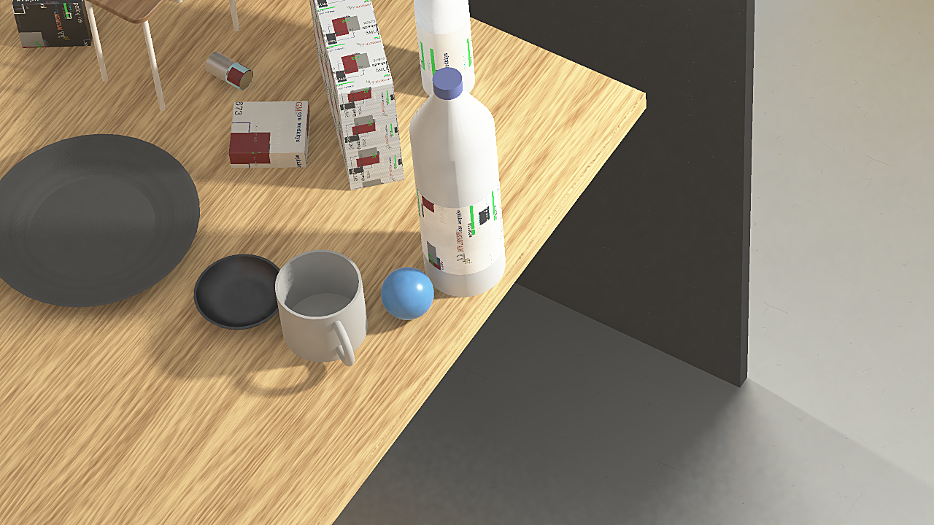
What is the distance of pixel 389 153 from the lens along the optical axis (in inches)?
139.44

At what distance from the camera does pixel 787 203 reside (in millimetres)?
4599

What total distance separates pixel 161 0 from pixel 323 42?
0.613 ft

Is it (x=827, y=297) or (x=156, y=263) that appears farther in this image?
(x=827, y=297)

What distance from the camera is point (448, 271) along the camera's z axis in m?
3.45

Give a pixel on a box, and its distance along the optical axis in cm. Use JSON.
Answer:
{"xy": [52, 22], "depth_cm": 369.7}

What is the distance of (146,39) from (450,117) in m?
0.46

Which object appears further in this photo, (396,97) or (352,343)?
(396,97)

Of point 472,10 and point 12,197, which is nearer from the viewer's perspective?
point 12,197

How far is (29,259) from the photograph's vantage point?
3.54m

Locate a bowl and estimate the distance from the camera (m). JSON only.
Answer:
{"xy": [237, 292], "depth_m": 3.497}

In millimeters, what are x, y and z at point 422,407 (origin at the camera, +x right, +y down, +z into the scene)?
(-60, 199, 4421)

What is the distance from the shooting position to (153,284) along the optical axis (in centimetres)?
349.1

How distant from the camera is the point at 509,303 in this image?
14.828 ft

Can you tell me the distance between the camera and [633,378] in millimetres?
4431

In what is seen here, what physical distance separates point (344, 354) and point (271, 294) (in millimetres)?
127

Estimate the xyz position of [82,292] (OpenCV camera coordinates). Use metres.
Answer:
(-0.416, 0.032, 3.499)

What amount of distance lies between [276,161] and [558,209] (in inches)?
12.61

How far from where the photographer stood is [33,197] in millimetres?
3589
